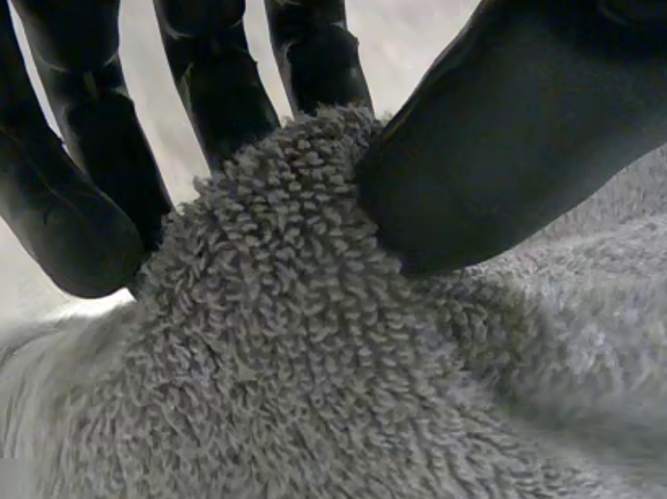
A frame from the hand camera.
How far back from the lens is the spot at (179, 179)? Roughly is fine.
about 64cm
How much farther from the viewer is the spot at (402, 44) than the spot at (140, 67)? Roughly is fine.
about 15cm
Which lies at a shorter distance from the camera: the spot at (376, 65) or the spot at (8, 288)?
the spot at (8, 288)
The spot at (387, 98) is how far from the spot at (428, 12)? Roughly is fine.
about 11cm
